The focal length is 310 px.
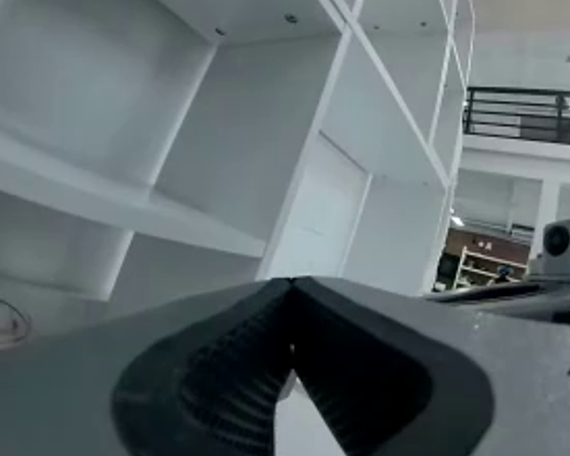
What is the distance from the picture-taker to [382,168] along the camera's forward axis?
0.856m

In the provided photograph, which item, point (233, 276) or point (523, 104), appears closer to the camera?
point (233, 276)

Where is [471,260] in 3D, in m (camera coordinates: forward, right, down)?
(5.998, 3.716, 0.812)

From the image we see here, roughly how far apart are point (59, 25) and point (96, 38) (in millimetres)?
48

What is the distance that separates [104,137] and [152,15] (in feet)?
0.577

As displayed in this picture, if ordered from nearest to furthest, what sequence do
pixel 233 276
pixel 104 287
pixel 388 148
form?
pixel 233 276 → pixel 104 287 → pixel 388 148

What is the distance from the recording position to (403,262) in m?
0.909

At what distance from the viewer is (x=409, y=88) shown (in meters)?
0.634

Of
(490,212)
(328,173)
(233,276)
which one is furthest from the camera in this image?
(490,212)

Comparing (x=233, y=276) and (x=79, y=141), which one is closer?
(x=233, y=276)

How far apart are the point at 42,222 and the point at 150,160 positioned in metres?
0.163

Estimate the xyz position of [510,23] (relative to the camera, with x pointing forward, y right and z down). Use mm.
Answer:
(3524, 3625, -2916)

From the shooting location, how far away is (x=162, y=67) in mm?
370

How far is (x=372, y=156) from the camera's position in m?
0.767

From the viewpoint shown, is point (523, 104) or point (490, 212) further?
point (490, 212)

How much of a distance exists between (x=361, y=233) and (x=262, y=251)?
747 millimetres

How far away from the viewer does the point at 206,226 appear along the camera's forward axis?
0.754 feet

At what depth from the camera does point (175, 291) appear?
34.4 cm

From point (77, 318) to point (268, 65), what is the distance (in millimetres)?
419

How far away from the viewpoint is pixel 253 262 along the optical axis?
28.9cm

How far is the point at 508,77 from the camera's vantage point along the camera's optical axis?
360.7 centimetres

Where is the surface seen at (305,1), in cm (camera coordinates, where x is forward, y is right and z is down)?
(24.4, 2.1, -21.3)

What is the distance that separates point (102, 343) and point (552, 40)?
5.748 meters
